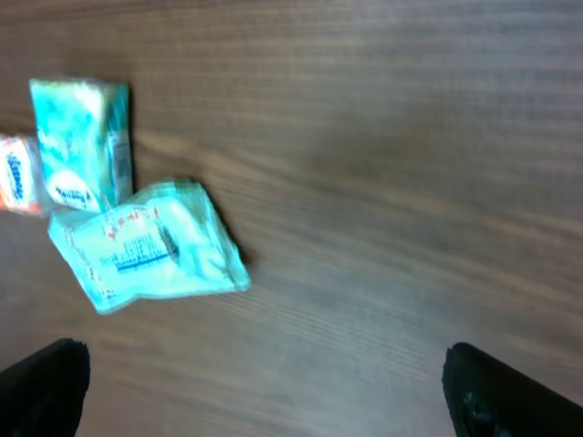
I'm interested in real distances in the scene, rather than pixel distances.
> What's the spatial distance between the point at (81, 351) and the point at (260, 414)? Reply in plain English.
Estimated: 223mm.
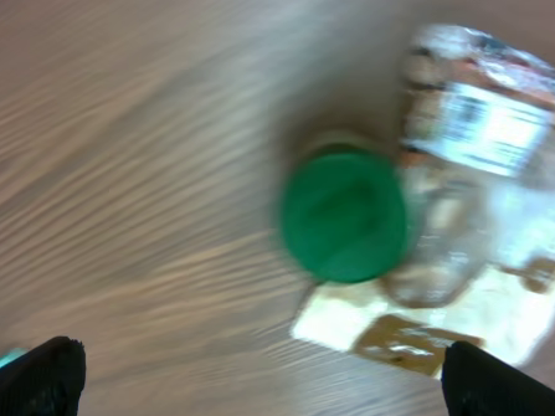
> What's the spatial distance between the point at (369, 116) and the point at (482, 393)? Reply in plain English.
Estimated: 196mm.
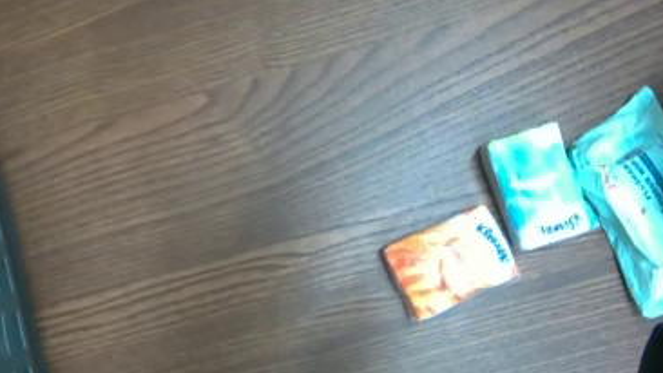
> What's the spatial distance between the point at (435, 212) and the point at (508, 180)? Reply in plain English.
Estimated: 56mm.
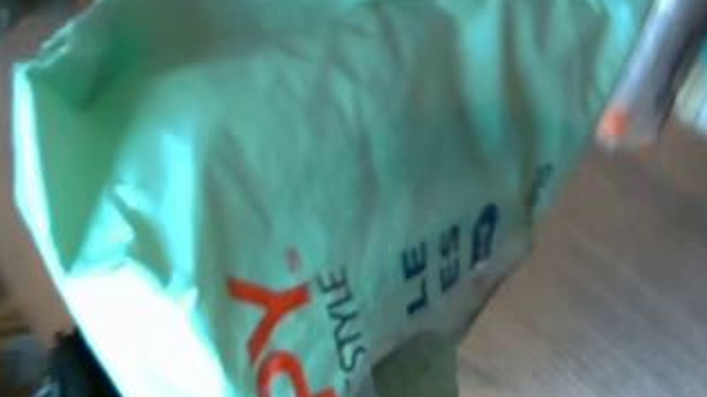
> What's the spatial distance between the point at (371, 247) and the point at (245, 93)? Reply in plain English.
Estimated: 20mm.
